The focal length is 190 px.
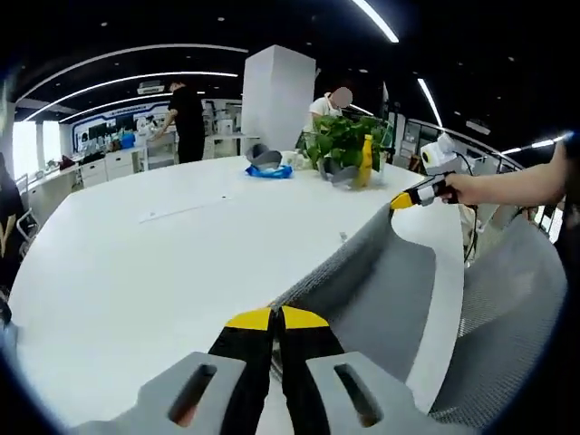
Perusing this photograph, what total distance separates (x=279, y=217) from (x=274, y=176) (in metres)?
0.319

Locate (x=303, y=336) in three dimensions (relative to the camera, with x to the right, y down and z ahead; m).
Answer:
(0.009, 0.052, 0.074)

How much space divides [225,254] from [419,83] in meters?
4.849

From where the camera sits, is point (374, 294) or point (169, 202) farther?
point (169, 202)

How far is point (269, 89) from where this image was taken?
2.801 m

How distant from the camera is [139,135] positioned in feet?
7.259

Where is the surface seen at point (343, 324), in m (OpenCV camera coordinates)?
(0.067, 0.115, 0.180)

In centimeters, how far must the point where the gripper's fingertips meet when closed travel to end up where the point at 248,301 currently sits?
11.5

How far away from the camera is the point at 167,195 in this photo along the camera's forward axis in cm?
50.2

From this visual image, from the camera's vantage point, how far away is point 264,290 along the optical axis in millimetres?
238

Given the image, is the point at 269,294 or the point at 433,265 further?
the point at 433,265

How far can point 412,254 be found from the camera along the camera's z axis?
0.970 ft

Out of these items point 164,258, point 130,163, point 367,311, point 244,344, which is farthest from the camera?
point 130,163

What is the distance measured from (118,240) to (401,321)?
505mm

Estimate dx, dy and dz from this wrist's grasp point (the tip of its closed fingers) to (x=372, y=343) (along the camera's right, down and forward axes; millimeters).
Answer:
(97, 81, 31)

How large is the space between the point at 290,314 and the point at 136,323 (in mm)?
203

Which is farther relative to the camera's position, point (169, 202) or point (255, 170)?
point (255, 170)

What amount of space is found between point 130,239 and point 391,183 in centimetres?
104.5

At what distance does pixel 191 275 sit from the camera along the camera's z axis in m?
0.247

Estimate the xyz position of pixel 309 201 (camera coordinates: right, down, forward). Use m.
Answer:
(0.074, -0.051, 0.523)

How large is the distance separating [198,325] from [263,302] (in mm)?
86

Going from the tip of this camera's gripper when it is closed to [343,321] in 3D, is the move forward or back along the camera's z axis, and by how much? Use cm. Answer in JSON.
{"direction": "forward", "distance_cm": 6.0}

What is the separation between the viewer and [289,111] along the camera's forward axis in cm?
311.6

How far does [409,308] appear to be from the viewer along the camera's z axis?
0.640 ft

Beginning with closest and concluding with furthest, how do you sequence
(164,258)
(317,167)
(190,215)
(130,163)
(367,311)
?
(367,311)
(164,258)
(190,215)
(317,167)
(130,163)

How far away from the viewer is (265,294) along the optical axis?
0.233 meters

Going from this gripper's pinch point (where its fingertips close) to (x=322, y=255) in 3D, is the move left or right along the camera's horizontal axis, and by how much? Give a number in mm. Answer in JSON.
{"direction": "right", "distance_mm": 69}
